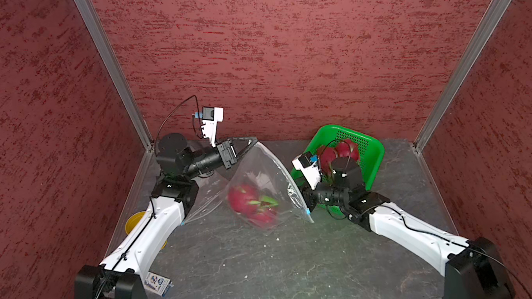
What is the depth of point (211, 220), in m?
0.997
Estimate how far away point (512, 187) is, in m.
0.796
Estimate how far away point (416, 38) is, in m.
0.911
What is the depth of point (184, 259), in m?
0.908
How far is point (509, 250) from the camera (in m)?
0.803
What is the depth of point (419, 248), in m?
0.520
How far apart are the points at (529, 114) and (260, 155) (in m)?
0.713
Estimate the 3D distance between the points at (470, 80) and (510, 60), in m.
0.161
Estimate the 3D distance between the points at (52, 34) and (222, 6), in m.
0.449
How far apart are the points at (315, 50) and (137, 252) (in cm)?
79.8
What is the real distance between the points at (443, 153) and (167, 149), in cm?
103.1
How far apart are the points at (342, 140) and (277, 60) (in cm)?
41.1
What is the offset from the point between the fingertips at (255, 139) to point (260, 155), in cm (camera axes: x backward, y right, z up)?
-2.3, 1.2, -3.8
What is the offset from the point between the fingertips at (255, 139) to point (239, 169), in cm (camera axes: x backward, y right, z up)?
-7.3, -4.9, -7.4
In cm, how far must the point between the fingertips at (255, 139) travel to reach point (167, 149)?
21.4
